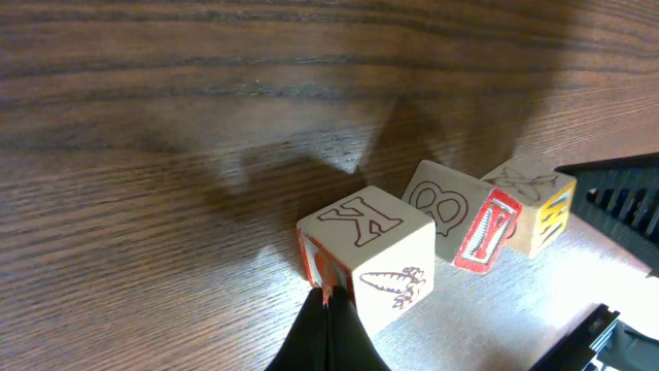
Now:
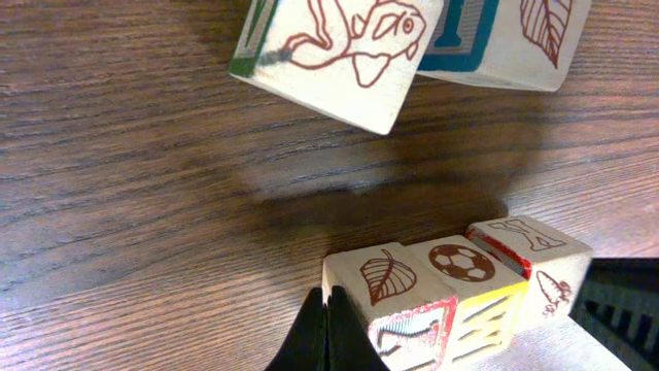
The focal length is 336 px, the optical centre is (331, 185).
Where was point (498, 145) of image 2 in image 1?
[378, 56]
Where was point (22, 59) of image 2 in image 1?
out of view
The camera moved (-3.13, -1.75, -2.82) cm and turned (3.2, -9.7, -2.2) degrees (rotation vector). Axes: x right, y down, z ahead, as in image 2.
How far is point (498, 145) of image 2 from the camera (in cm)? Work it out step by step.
Match in image 1: (378, 56)
Lens distortion: small
Without the rotation = (378, 56) rotated by (-3.2, 9.7, 2.2) degrees = (441, 75)
Disparity in y = 75 - 145 = -70 px
Pixels from centre = 75 - 185 = -110 px
Depth = (focal length * move down - pixels from centre * move ahead) / disparity = (336 * (-1.75) - (-110) * (-2.82)) / (-70) = (-588 - 310.2) / (-70) = -898.2 / (-70) = 12.8 cm
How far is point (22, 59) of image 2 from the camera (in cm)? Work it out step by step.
Match in image 1: out of view, so can't triangulate
Estimated depth ~ 6.6 cm
